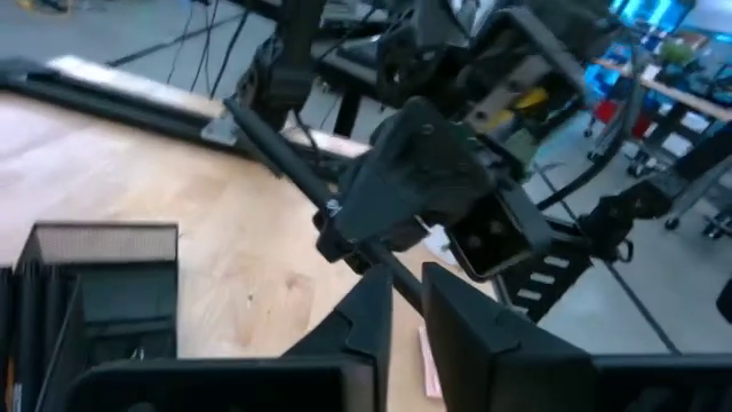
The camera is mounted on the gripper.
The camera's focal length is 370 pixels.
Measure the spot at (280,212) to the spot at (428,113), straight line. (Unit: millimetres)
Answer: 333 millimetres
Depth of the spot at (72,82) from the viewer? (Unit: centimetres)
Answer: 53.6 centimetres
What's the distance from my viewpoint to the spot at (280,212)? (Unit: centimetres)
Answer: 46.9 centimetres
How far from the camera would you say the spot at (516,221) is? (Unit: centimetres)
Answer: 20.0 centimetres
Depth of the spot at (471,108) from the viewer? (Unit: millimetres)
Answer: 172 millimetres
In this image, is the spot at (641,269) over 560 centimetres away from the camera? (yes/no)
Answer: no
